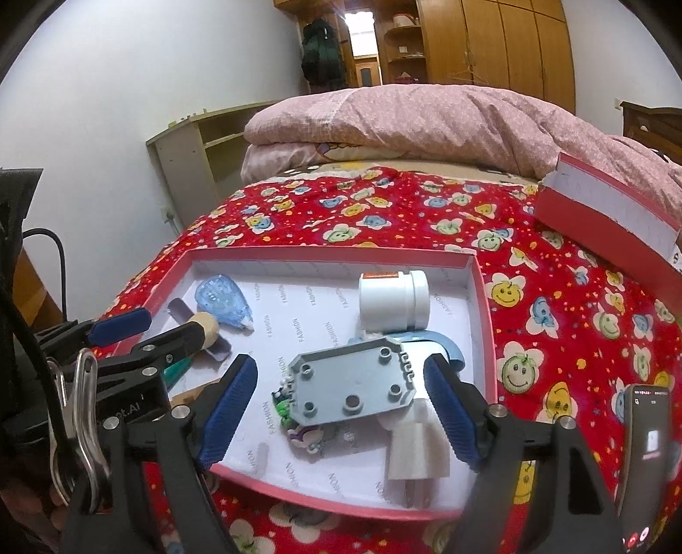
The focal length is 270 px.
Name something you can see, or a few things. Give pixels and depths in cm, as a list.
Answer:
- bottle (390, 300): 15.9 cm

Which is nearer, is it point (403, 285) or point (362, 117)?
point (403, 285)

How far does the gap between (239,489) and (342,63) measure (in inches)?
122.58

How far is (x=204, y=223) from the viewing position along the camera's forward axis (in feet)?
1.409

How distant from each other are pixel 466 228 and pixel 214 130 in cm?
155.2

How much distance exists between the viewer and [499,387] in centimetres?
14.1

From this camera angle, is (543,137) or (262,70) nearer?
(543,137)

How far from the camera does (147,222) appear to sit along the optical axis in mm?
1146

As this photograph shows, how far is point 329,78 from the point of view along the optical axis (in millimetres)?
2272

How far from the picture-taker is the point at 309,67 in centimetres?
217.9

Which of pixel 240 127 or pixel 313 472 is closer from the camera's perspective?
pixel 313 472

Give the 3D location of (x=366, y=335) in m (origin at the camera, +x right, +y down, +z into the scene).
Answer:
(0.016, 0.036, 0.161)

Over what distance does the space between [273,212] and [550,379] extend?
40.5 centimetres

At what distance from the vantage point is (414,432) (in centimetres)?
10.8

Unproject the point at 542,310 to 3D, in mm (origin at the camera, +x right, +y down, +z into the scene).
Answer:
(158, 25, 164)

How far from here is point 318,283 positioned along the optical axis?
230 millimetres

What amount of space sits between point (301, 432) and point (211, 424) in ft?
0.234

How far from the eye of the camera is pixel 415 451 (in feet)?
0.329
